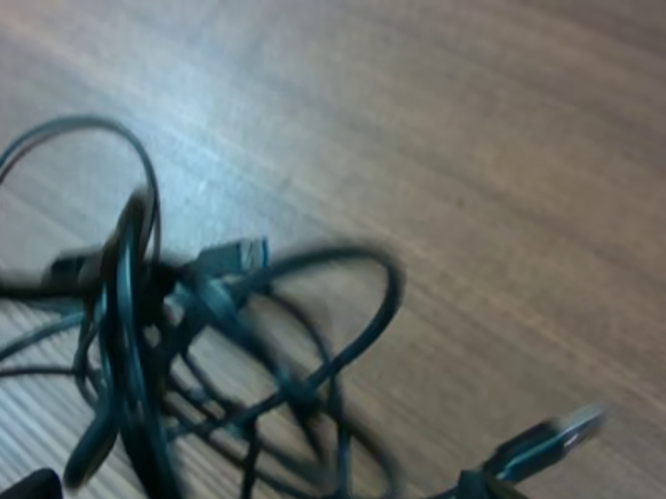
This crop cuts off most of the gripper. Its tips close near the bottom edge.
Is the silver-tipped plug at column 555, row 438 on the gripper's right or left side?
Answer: Right.
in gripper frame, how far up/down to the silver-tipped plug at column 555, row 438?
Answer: Down: 0.080 m.
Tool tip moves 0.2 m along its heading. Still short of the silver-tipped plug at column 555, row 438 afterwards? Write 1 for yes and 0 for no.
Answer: 0
